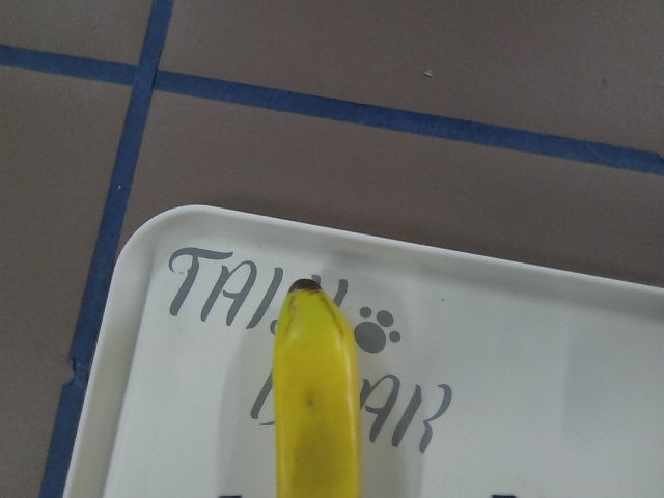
**Question:** Give me the direct distance from the surface at 448,439 to the surface at 127,224.
**Answer:** 16.6 centimeters

**Question:** Give me the direct distance from the surface at 228,374 to the surface at 18,84.
**Answer:** 16.5 centimeters

**Question:** Give me the direct distance from the surface at 640,134 to the surface at 187,289.
**Answer:** 21.0 centimeters

**Question:** The surface at 187,289 is how far from the camera?
**Answer:** 20.8 centimeters

**Question:** How far is the surface at 127,224 from where the picture was taken?
**Answer:** 21.4 centimeters

